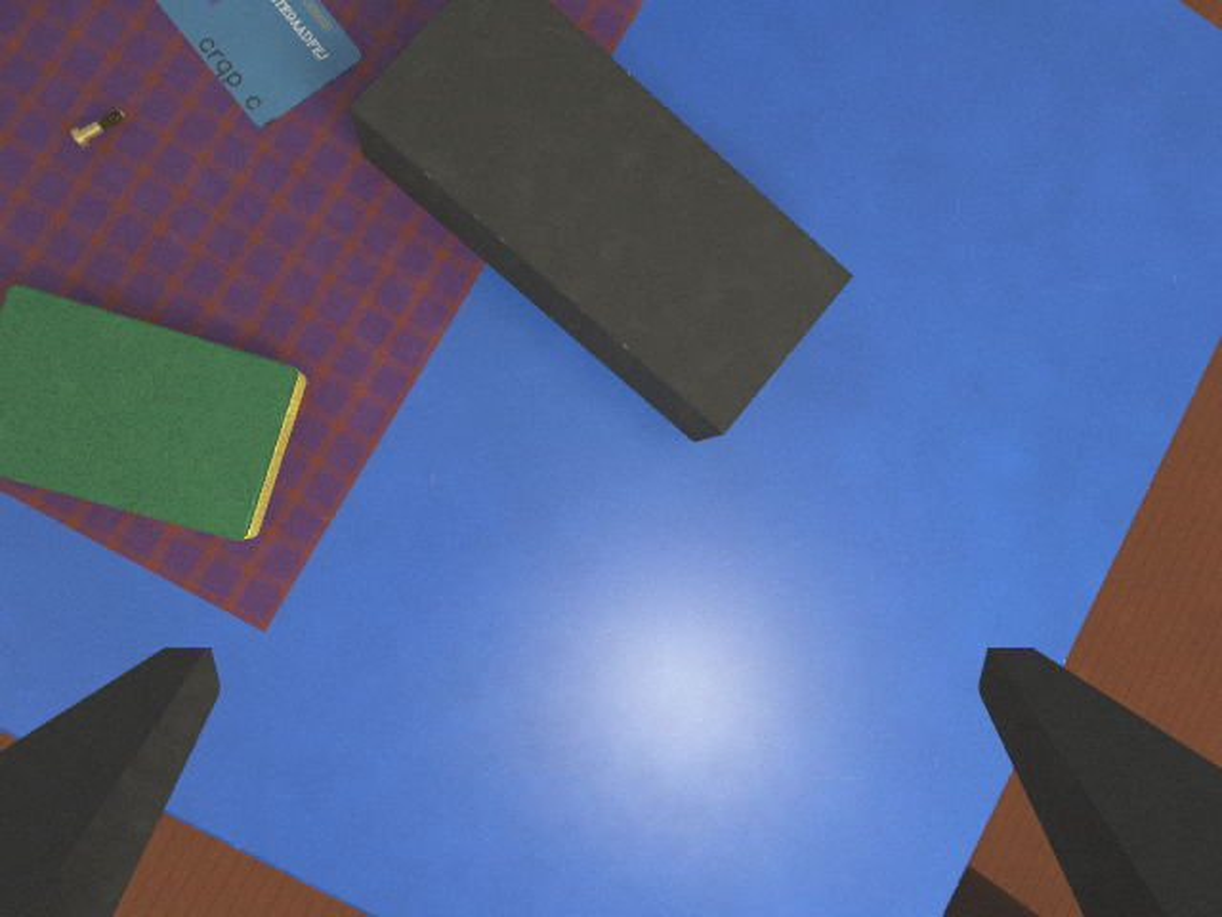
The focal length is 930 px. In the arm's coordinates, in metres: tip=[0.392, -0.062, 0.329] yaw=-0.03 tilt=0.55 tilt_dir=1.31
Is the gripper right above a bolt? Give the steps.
Bolt: at (96, 128)
Where the gripper would land: (506, 548)
Gap right in the picture: about -0.165 m
Gap up in the picture: about 0.168 m
Picture right, in the arm's axes = (cos(yaw), sin(yaw)) = (cos(-0.03), sin(-0.03)) = (1.000, -0.030)
Picture up, in the arm's axes = (-sin(yaw), cos(yaw)) = (0.030, 1.000)
Move = gap right * picture right + gap up * picture up = -0.165 * (1.000, -0.030) + 0.168 * (0.030, 1.000) = (-0.160, 0.173) m
Goal = tip + move = (0.392, -0.062) + (-0.160, 0.173) = (0.232, 0.111) m
Length of the move = sqrt((-0.160)^2 + 0.173^2) = 0.236 m
Lined up (within 0.02 m)? 0.236 >= 0.02, so no
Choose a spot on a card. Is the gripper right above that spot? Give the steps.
Card: at (266, 48)
Where the gripper would land: (506, 548)
Gap right in the picture: about -0.101 m
Gap up in the picture: about 0.209 m
Picture right, in the arm's axes = (cos(yaw), sin(yaw)) = (cos(-0.03), sin(-0.03)) = (1.000, -0.030)
Picture up, in the arm's axes = (-sin(yaw), cos(yaw)) = (0.030, 1.000)
Move = gap right * picture right + gap up * picture up = -0.101 * (1.000, -0.030) + 0.209 * (0.030, 1.000) = (-0.095, 0.212) m
Goal = tip + move = (0.392, -0.062) + (-0.095, 0.212) = (0.297, 0.150) m
Length of the move = sqrt((-0.095)^2 + 0.212^2) = 0.232 m
Lined up (within 0.02 m)? 0.232 >= 0.02, so no
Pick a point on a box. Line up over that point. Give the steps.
Box: at (596, 205)
Where the gripper would land: (506, 548)
Gap right in the picture: about 0.031 m
Gap up in the picture: about 0.133 m
Picture right, in the arm's axes = (cos(yaw), sin(yaw)) = (cos(-0.03), sin(-0.03)) = (1.000, -0.030)
Picture up, in the arm's axes = (-sin(yaw), cos(yaw)) = (0.030, 1.000)
Move = gap right * picture right + gap up * picture up = 0.031 * (1.000, -0.030) + 0.133 * (0.030, 1.000) = (0.035, 0.132) m
Goal = tip + move = (0.392, -0.062) + (0.035, 0.132) = (0.427, 0.070) m
Length of the move = sqrt(0.035^2 + 0.132^2) = 0.137 m
Lined up before the move (within 0.02 m)? 0.137 >= 0.02, so no
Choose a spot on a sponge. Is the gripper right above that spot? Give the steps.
Sponge: at (140, 415)
Where the gripper would land: (506, 548)
Gap right in the picture: about -0.140 m
Gap up in the picture: about 0.052 m
Picture right, in the arm's axes = (cos(yaw), sin(yaw)) = (cos(-0.03), sin(-0.03)) = (1.000, -0.030)
Picture up, in the arm's axes = (-sin(yaw), cos(yaw)) = (0.030, 1.000)
Move = gap right * picture right + gap up * picture up = -0.140 * (1.000, -0.030) + 0.052 * (0.030, 1.000) = (-0.138, 0.056) m
Goal = tip + move = (0.392, -0.062) + (-0.138, 0.056) = (0.254, -0.006) m
Length of the move = sqrt((-0.138)^2 + 0.056^2) = 0.149 m
Lined up (within 0.02 m)? 0.149 >= 0.02, so no
